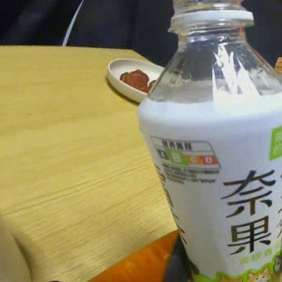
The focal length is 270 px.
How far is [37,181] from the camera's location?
264 millimetres

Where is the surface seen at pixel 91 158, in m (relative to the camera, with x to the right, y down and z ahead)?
(-0.058, 0.023, 0.316)

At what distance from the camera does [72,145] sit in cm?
32.8

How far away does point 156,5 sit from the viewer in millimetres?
689

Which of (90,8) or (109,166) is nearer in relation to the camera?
(109,166)

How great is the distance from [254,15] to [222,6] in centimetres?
54.1

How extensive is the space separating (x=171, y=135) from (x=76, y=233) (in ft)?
0.600

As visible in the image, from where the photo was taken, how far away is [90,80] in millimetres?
503

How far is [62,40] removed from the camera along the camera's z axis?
965 millimetres

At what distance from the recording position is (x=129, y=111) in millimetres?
433

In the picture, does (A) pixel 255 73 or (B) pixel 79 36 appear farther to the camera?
(B) pixel 79 36

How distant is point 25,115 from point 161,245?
29.3 centimetres

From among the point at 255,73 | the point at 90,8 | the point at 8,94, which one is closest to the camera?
the point at 255,73

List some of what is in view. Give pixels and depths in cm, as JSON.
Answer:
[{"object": "bottle", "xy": [225, 162], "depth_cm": 7.7}, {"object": "wooden table", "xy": [32, 112], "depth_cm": 36.2}]

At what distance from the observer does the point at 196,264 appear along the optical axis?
0.114 metres

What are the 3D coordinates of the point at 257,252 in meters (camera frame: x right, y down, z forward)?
(0.043, 0.054, 0.096)

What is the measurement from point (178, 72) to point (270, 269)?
10.5 cm

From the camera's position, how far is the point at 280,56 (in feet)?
1.578
